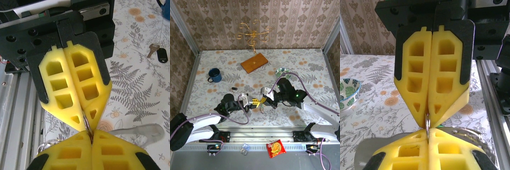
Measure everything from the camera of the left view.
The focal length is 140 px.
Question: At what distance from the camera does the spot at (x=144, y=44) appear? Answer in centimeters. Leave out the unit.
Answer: 36.0

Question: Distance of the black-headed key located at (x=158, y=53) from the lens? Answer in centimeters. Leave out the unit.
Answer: 33.7

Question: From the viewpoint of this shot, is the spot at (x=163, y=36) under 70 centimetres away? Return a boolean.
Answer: True

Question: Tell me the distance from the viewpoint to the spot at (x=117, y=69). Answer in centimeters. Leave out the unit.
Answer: 32.8

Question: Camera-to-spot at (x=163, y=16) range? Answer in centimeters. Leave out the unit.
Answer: 40.8

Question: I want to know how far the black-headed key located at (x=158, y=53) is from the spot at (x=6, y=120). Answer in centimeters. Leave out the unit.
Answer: 38.0

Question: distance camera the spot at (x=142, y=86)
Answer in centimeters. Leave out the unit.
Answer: 29.8

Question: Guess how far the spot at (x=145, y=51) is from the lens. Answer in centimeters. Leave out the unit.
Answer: 34.8

